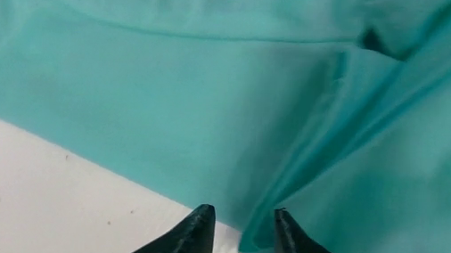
The mint shirt located at (238, 94): still ahead of the fingertips after they advance 3 cm in the direction they face? Return JSON. Answer: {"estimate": true}
How much lateral travel brings the tool tip in line with the mint shirt located at (238, 94) in cm? Return JSON. Count right as positive. Answer: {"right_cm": -0.3}
